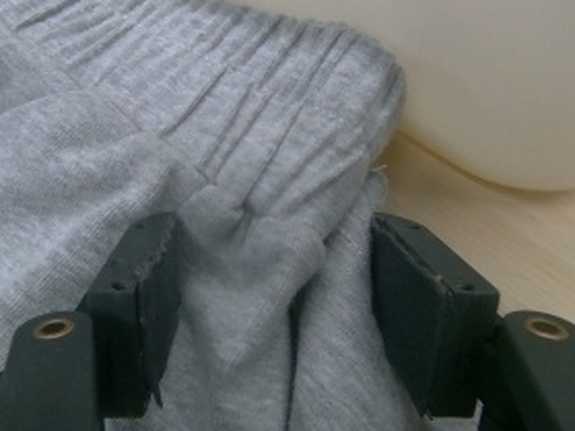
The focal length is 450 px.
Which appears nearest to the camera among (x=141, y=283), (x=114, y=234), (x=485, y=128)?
(x=141, y=283)

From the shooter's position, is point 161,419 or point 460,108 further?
point 460,108

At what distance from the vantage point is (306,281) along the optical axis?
0.088 metres

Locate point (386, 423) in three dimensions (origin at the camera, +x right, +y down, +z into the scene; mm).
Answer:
(16, 35, 77)

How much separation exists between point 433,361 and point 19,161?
0.306 ft

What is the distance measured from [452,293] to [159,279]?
0.047 m

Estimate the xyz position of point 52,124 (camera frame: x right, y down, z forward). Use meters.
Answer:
(-0.056, -0.022, 0.101)

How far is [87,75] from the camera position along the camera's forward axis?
4.48 inches

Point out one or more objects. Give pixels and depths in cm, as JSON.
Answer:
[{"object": "garment", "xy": [250, 225], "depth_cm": 9.1}]

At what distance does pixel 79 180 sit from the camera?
9.3 centimetres

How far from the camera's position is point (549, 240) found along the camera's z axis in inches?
5.04

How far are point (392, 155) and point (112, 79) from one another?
0.084m

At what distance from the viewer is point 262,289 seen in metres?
0.085

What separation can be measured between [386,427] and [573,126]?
7.9 centimetres

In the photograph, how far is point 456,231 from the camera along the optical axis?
12.8cm

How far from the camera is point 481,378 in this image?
73 millimetres

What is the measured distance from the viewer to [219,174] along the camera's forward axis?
0.095 meters

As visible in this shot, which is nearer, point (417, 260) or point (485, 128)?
point (417, 260)
